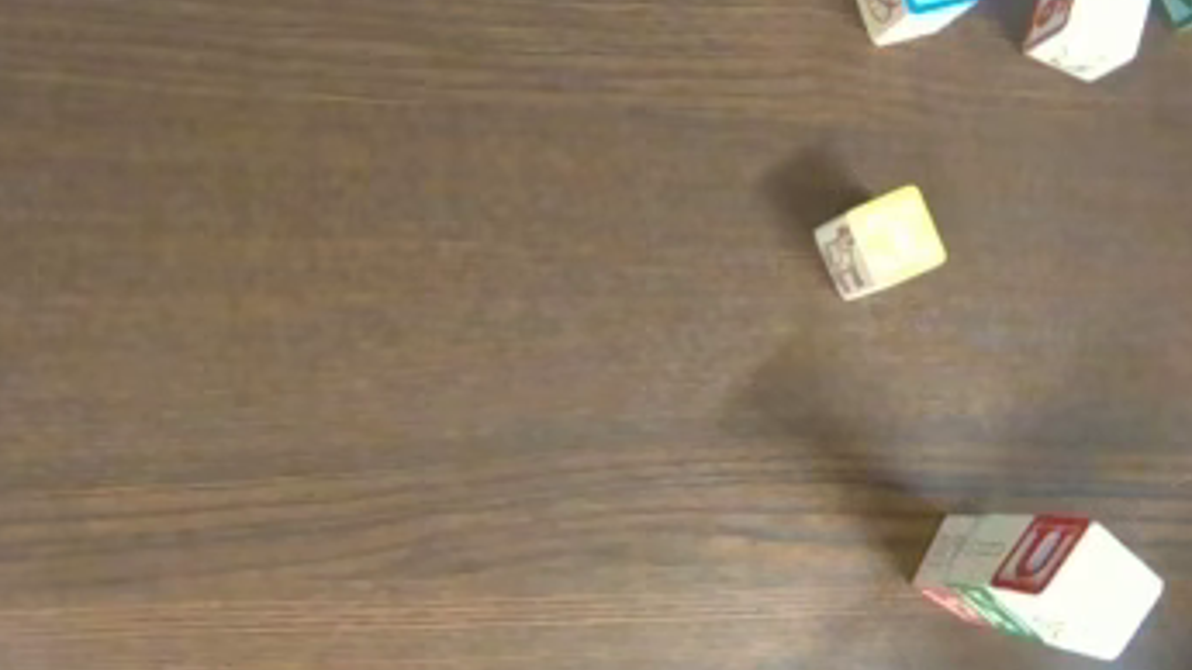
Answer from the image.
The breadth of the yellow-faced cube is about 42 mm.
The yellow-faced cube is at a depth of 406 mm.
